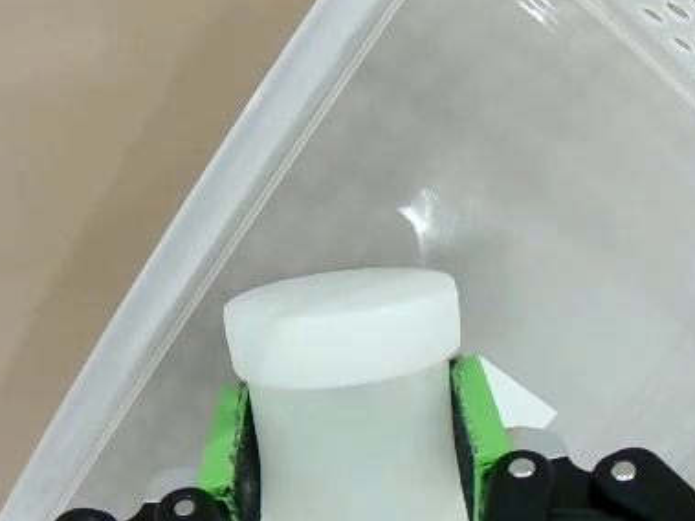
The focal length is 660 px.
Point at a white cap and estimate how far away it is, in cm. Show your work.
Position in the image: (345, 327)
Edge pixels: (228, 340), (459, 316)
Apparent span = sqrt((459 - 228)^2 + (340 - 316)^2) = 232 px
True span: about 4.6 cm
Distance from the camera = focal length * true span / apparent span = 660 * 4.6 / 232 = 13.1 cm
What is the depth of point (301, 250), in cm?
17.7
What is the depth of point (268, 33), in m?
0.16
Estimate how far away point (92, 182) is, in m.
0.17
